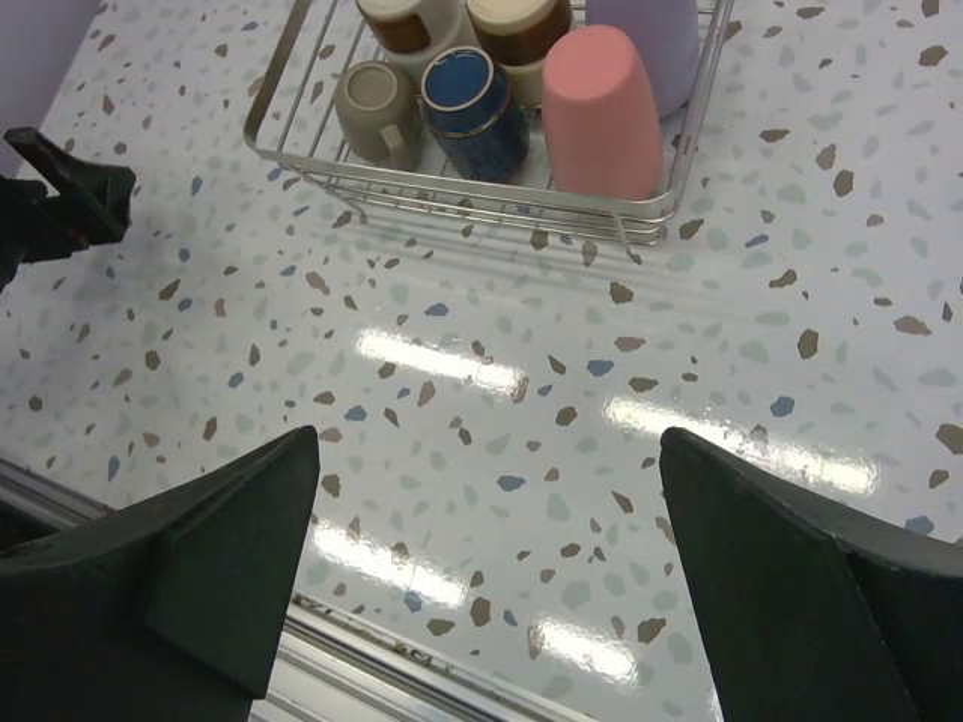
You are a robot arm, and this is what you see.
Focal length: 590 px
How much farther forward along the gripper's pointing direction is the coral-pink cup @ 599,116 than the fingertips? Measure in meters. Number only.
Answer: 0.241
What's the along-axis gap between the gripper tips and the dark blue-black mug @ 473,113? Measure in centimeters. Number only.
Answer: 29.1
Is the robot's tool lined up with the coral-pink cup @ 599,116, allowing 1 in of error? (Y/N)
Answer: N
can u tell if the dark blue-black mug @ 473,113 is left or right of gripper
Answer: left
